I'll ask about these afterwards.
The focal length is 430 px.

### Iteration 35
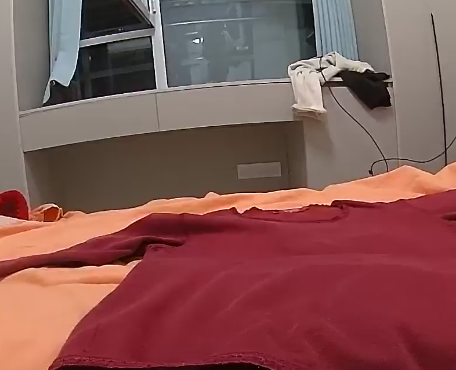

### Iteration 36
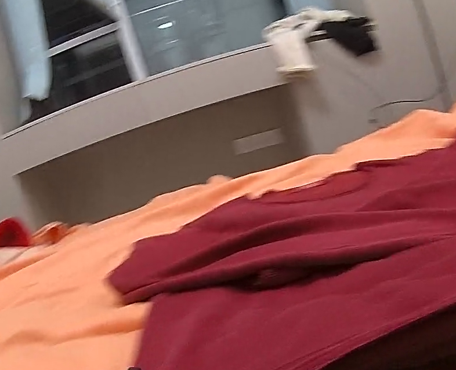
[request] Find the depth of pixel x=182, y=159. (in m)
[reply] 2.49 meters.
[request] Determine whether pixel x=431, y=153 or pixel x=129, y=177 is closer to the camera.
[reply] Pixel x=431, y=153.
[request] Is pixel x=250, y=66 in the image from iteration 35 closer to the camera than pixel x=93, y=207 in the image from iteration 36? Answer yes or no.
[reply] No.
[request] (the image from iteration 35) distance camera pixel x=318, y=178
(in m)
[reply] 2.06 meters.
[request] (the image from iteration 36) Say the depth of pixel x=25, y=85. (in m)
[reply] 2.11 meters.
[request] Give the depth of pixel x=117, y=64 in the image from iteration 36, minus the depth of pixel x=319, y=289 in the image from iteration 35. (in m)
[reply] 2.35 meters.
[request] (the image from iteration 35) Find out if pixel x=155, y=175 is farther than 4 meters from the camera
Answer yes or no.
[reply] No.
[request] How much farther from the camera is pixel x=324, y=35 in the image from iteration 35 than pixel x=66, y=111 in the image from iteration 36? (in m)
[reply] 0.54 meters.
